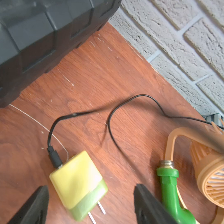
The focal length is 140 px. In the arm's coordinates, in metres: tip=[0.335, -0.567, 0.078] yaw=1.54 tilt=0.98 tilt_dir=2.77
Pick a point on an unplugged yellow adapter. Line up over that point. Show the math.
Unplugged yellow adapter: at (77, 176)
Going straight down, the gripper lands at: (74, 184)
Offset right in the image ≈ 0.003 m
Offset up in the image ≈ 0.006 m
Image right, in the arm's axes = (cos(yaw), sin(yaw)) = (cos(1.54), sin(1.54)) = (0.031, 1.000)
Image up, in the arm's axes = (-sin(yaw), cos(yaw)) = (-1.000, 0.031)
Move = offset right × image right + offset up × image up = 0.003 × (0.031, 1.000) + 0.006 × (-1.000, 0.031) = (-0.006, 0.003) m
Target = tip + move = (0.335, -0.567) + (-0.006, 0.003) = (0.329, -0.564) m
Length of the move = √((-0.006)² + 0.003²) = 0.007 m
Lined up to begin with (within 0.02 m)? 0.007 < 0.02, so yes
